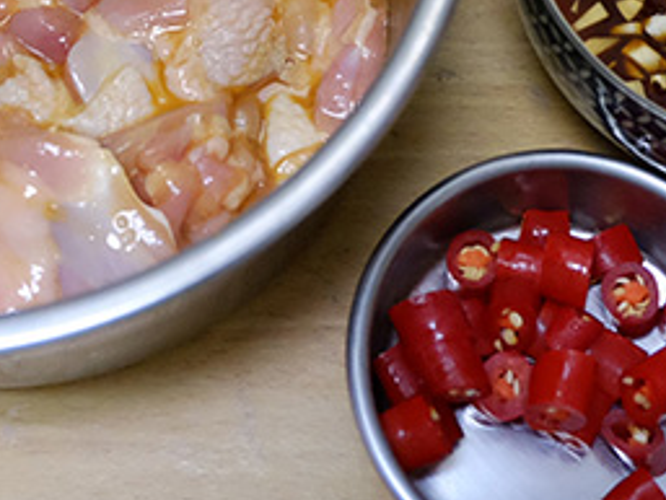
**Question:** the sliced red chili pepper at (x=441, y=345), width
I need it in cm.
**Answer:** 1.4 centimeters

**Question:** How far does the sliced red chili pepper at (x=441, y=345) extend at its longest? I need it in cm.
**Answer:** 2.4 centimeters

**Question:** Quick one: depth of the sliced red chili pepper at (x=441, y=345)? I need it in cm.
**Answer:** 36.4 centimeters

